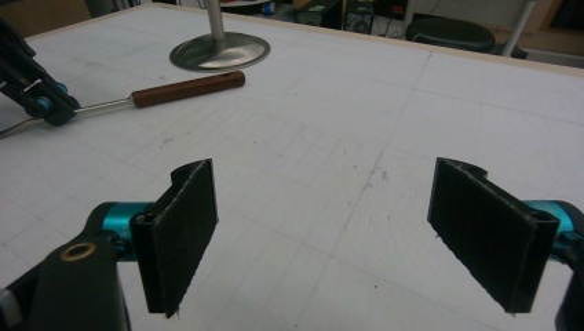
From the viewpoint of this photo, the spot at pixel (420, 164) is 25.3 centimeters away.
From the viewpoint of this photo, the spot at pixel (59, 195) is 23.1 centimeters away.
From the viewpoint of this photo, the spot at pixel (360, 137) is 28.3 centimeters away.
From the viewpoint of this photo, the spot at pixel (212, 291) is 17.2 centimeters away.
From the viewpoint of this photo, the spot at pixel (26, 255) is 19.1 centimeters away.
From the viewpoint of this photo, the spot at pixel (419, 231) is 20.2 centimeters away.
